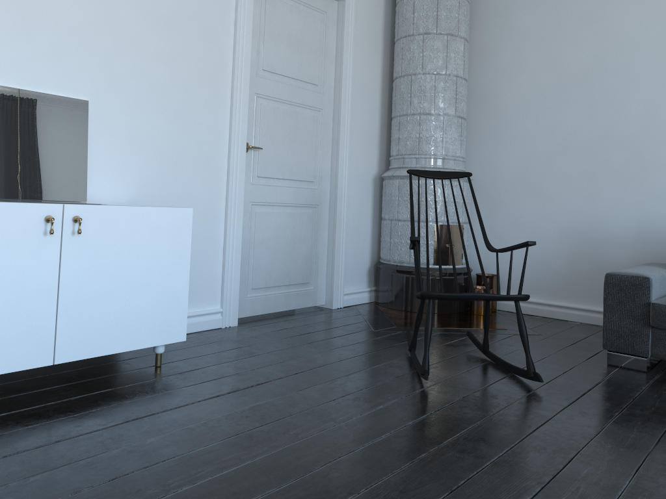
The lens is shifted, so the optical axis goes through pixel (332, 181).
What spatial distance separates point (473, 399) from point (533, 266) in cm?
229

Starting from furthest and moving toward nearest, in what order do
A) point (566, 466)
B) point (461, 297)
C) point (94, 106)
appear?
1. point (94, 106)
2. point (461, 297)
3. point (566, 466)

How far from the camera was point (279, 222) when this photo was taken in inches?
156

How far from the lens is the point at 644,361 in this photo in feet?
9.43

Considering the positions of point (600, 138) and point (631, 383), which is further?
point (600, 138)

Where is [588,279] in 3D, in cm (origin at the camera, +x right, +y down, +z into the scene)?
(185, 71, 414)

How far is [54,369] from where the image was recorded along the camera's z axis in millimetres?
2513

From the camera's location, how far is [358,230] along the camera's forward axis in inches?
179

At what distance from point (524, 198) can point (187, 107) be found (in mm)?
2676

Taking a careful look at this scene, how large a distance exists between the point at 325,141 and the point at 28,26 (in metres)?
2.19

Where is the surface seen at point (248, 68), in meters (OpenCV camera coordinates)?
(-0.53, -0.71, 3.62)

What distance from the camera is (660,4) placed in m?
3.95

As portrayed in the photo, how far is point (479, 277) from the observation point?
4.47 m

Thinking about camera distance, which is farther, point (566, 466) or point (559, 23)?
point (559, 23)

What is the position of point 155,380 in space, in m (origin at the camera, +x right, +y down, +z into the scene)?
(-0.75, 0.84, 2.41)

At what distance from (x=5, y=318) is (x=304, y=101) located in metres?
2.54

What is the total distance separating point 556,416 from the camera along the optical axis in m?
2.18

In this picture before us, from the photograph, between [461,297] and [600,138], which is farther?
[600,138]

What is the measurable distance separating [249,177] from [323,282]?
1.08 meters

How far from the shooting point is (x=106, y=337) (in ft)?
7.67

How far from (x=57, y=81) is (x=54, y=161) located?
386mm

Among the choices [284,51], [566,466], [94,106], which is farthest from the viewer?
[284,51]

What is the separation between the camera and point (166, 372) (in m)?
2.53
